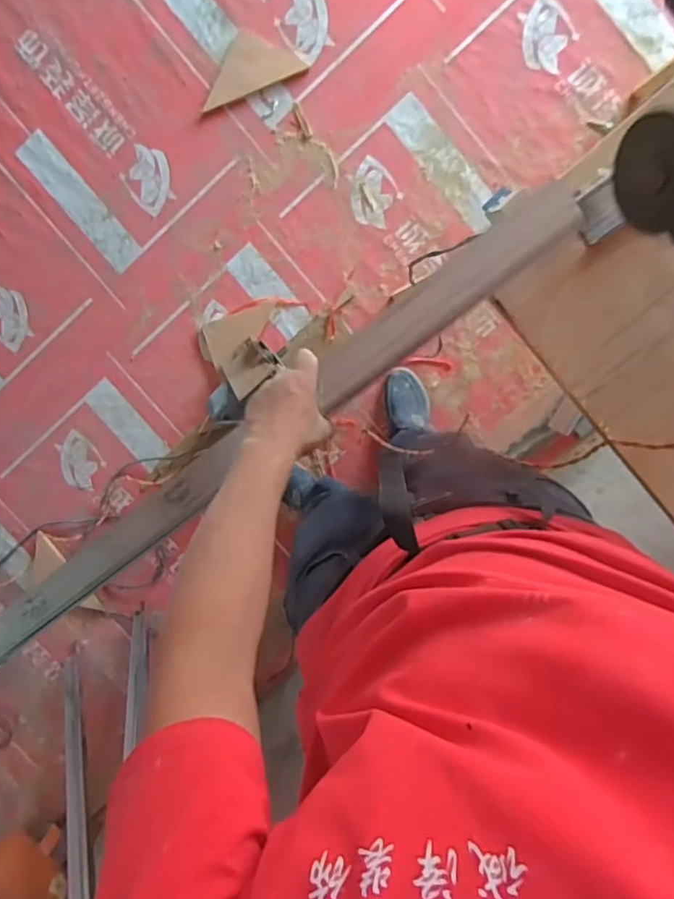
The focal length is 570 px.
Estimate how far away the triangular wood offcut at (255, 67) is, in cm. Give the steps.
Edges: (202, 112), (309, 66)
True span ~ 27.9 cm
Apparent span = sqrt((309 - 202)**2 + (112 - 66)**2) = 116 px
Distance from the camera = focal length * true span / apparent span = 570 * 27.9 / 116 = 137.1 cm
